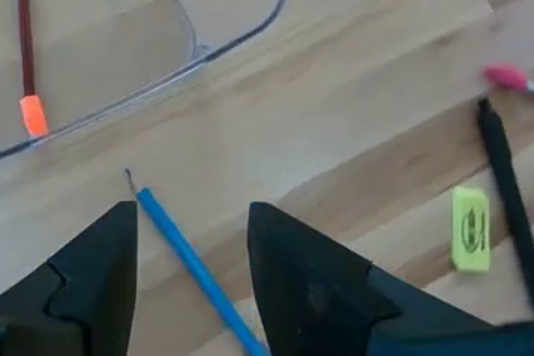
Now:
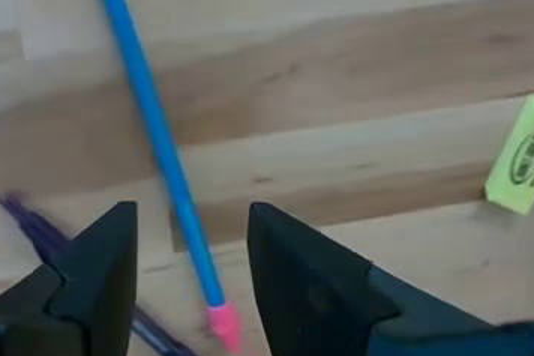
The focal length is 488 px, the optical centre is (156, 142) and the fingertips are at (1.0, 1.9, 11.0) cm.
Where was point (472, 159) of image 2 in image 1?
[436, 244]
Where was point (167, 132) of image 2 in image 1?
[223, 296]
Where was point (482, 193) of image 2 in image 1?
[452, 264]
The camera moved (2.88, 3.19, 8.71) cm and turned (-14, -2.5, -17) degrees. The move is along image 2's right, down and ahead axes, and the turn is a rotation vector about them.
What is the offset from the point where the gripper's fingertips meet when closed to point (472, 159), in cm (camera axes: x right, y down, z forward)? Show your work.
Same point in image 1: (436, 244)
Lens distortion: small
Corrected for the turn = (436, 244) rotated by (14, 2.5, 17) degrees = (428, 205)
Parallax in y = 205 − 159 = 46 px
Pixels from centre = 205 − 142 = 63 px
Depth = (focal length × move down − pixels from centre × move ahead) / parallax = (488 × 3.19 − 63 × 8.71) / 46 = (1556.72 − 548.73) / 46 = 1007.99 / 46 = 21.9 cm
Right of the camera ≈ 14.3 cm
Down from the camera ≈ 0.8 cm
Offset = (right, down, depth) − fingertips = (14.3, 0.8, 21.9) − (1.0, 1.9, 11.0) = (13.3, -1.1, 10.9) cm
Between the fingers? no
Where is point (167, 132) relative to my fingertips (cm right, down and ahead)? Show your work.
Same point in image 1: (223, 296)
Lens distortion: small
Corrected for the turn = (223, 296) rotated by (14, 2.5, 17) degrees = (212, 189)
Parallax in y = 189 − 132 = 57 px
Pixels from centre = 189 − 142 = 47 px
Depth = (focal length × move down − pixels from centre × move ahead) / parallax = (488 × 3.19 − 47 × 8.71) / 57 = (1556.72 − 409.37) / 57 = 1147.35 / 57 = 20.1 cm
Right of the camera = (x − centre x) × depth / focal length = (167 − 156) × 20.1 / 488 = 0.5 cm
Down from the camera = (y − centre y) × depth / focal length = (132 − 142) × 20.1 / 488 = -0.4 cm
Offset = (right, down, depth) − fingertips = (0.5, -0.4, 20.1) − (1.0, 1.9, 11.0) = (-0.5, -2.3, 9.1) cm
Between the fingers? no
